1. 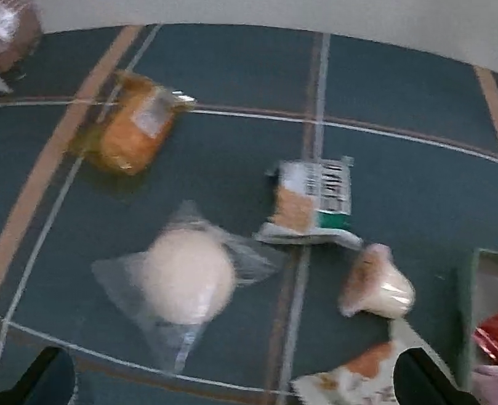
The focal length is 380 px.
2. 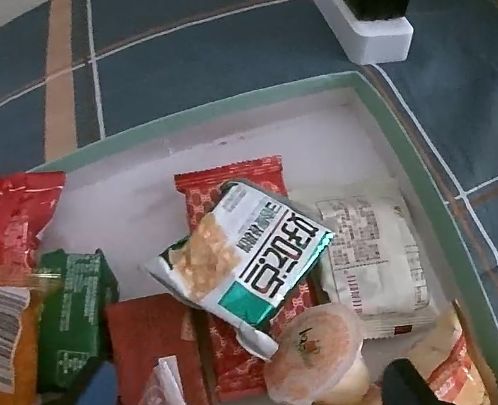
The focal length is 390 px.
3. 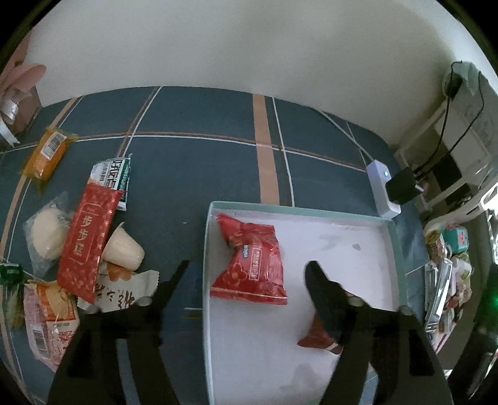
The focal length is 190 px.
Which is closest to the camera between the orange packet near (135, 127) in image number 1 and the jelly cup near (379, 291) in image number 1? jelly cup
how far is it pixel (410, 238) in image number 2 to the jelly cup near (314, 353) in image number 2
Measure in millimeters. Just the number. 79
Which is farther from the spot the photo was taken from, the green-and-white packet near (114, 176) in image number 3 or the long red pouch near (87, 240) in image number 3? green-and-white packet
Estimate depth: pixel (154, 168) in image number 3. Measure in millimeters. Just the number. 220
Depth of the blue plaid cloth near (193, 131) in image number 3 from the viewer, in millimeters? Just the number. 261
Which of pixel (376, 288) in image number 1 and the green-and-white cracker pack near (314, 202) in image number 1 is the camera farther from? green-and-white cracker pack near (314, 202) in image number 1
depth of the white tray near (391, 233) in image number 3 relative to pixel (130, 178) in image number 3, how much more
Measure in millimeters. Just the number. 50
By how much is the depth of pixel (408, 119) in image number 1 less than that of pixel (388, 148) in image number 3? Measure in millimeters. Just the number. 104
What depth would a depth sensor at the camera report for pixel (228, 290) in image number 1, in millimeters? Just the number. 217
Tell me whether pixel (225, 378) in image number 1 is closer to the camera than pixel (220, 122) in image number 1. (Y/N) Y
